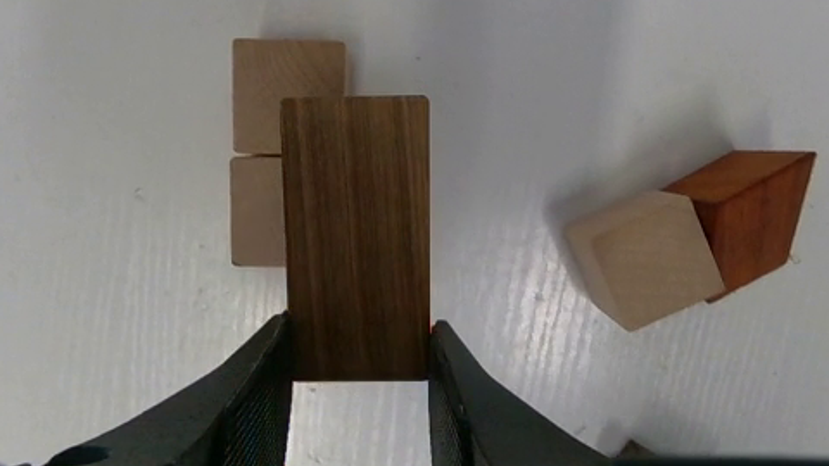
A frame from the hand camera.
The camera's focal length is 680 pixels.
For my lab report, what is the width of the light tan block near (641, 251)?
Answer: I'd say 35mm.
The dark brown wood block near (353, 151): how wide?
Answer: roughly 29mm
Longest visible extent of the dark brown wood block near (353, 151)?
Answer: Approximately 58mm.
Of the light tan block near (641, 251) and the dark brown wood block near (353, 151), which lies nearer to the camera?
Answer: Closer: the dark brown wood block
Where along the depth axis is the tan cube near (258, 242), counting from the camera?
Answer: Maybe 184mm.
